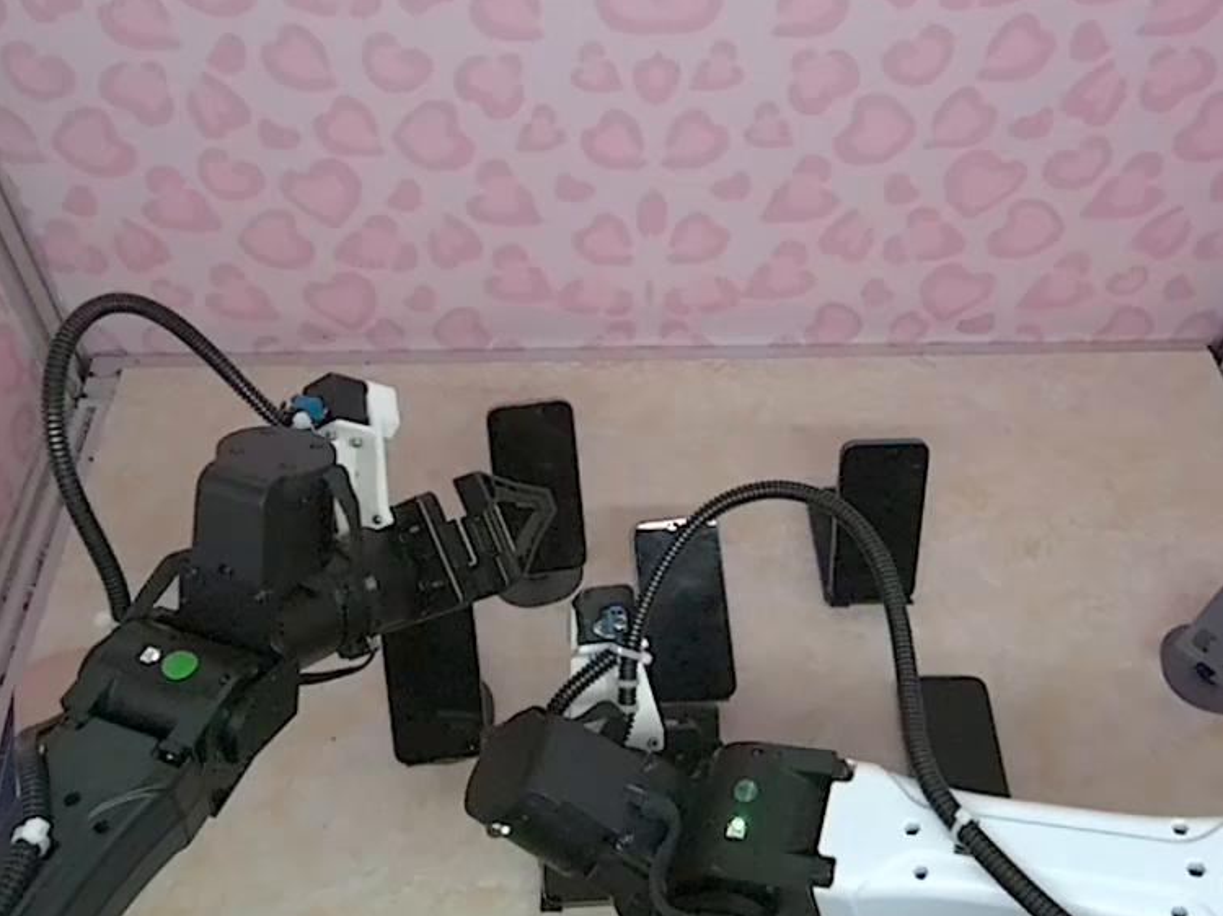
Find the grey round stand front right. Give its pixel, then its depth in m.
(1218, 662), 0.957 m
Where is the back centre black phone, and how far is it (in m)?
(535, 440), 0.987 m
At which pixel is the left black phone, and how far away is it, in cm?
(432, 675), 90.9 cm
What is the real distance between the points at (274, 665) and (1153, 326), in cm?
103.1
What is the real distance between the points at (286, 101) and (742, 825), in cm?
76.7
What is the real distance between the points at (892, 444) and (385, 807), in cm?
48.4
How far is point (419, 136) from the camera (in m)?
1.068
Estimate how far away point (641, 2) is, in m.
0.985
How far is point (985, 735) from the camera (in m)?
0.963
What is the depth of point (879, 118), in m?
1.071
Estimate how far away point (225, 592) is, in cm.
56.8
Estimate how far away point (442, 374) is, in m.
1.223
